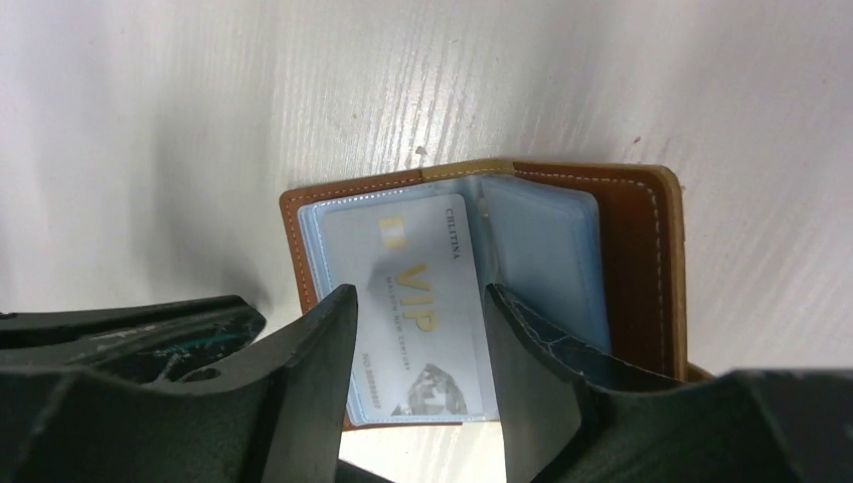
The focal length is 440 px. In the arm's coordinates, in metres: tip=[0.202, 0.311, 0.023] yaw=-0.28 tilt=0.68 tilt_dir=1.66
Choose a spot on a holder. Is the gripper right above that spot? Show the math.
Holder: at (624, 262)
Spot straight below the gripper: (424, 285)
Error right in the image: about 0.060 m
Error up in the image: about 0.022 m
Image right, in the arm's axes = (cos(yaw), sin(yaw)) = (cos(-0.28), sin(-0.28)) = (0.961, -0.276)
Image up, in the arm's axes = (-sin(yaw), cos(yaw)) = (0.276, 0.961)
Move = error right * image right + error up * image up = 0.060 * (0.961, -0.276) + 0.022 * (0.276, 0.961) = (0.064, 0.005) m
Goal = tip + move = (0.202, 0.311) + (0.064, 0.005) = (0.266, 0.316) m
Length of the move = sqrt(0.064^2 + 0.005^2) = 0.064 m
Lined up (within 0.02 m)? 0.064 >= 0.02, so no
